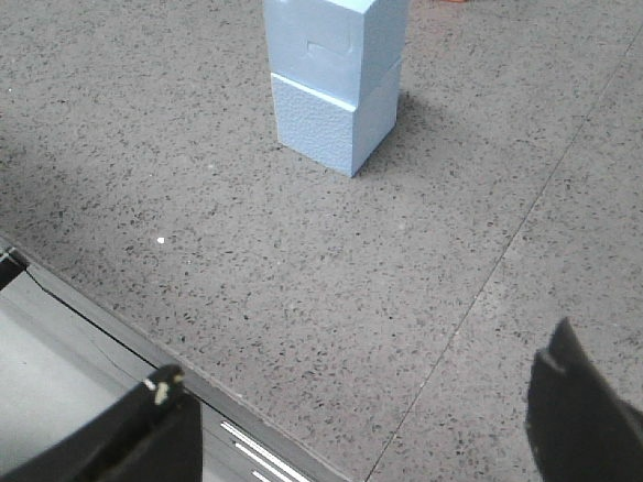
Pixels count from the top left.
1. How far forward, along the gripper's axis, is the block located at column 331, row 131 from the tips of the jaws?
Roughly 241 mm ahead of the tips.
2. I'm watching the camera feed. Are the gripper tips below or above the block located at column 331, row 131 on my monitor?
In the image, the gripper tips are below the block located at column 331, row 131.
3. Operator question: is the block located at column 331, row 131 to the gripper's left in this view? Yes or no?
yes
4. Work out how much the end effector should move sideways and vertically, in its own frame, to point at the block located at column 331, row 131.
It's 15 mm left and 23 mm up.
